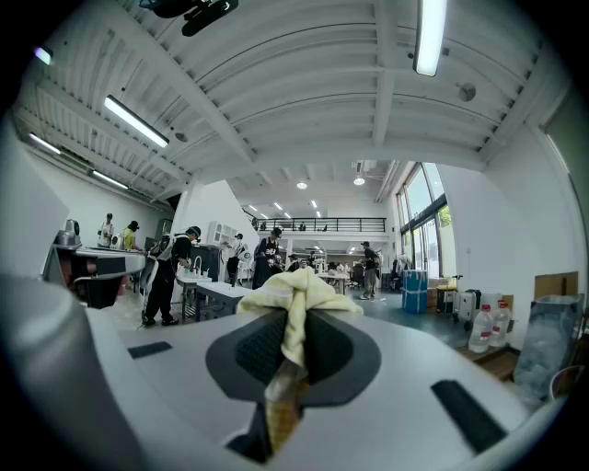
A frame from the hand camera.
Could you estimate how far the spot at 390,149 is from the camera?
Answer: 4.9 feet
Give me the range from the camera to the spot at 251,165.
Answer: 7.1 feet
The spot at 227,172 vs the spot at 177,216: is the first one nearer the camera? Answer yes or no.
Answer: yes
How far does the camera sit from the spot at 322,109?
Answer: 4.4 feet
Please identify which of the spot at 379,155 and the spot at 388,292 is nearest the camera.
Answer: the spot at 379,155
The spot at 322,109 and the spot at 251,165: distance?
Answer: 4.6 feet
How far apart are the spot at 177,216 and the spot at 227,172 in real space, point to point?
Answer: 6.8 feet
